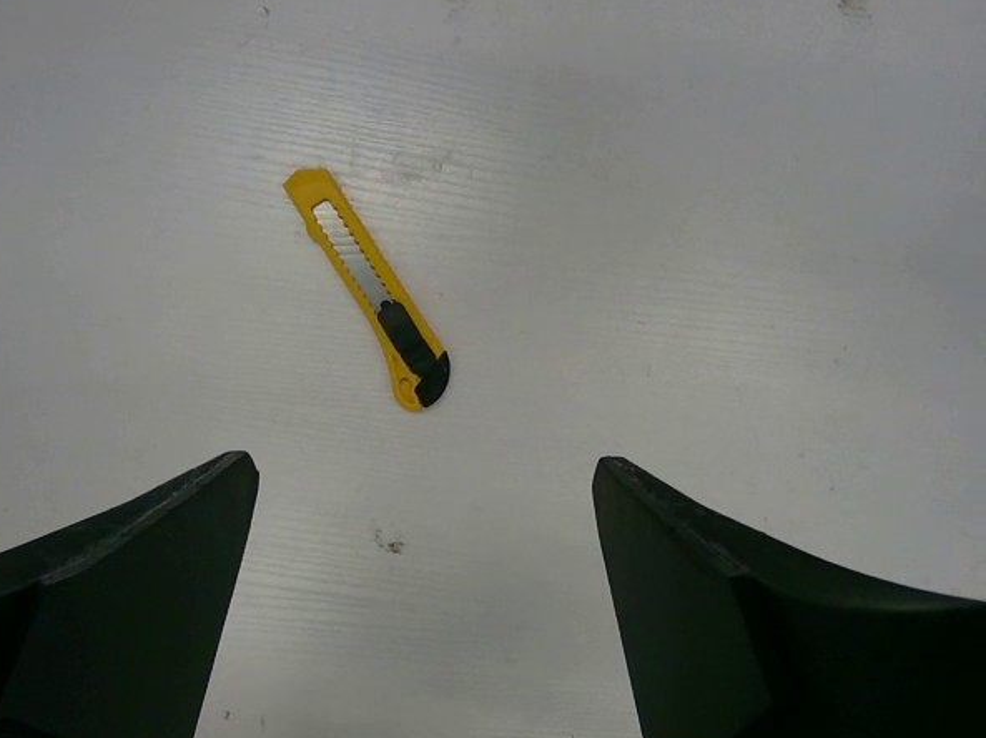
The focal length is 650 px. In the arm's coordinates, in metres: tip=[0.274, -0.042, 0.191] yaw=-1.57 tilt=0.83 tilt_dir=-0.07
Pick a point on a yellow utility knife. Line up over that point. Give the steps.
Yellow utility knife: at (418, 363)
Spot straight below the gripper: (410, 410)
Gap right in the image ≈ 0.003 m
Gap up in the image ≈ 0.024 m
Image right, in the arm's axes = (cos(yaw), sin(yaw)) = (cos(-1.57), sin(-1.57)) = (0.001, -1.000)
Image up, in the arm's axes = (-sin(yaw), cos(yaw)) = (1.000, 0.001)
Move = gap right × image right + gap up × image up = 0.003 × (0.001, -1.000) + 0.024 × (1.000, 0.001) = (0.024, -0.003) m
New position = tip + move = (0.274, -0.042) + (0.024, -0.003) = (0.298, -0.045) m
Distance to move = √(0.024² + (-0.003)²) = 0.024 m
Lined up before moving (within 0.02 m)? 0.024 ≥ 0.02, so no
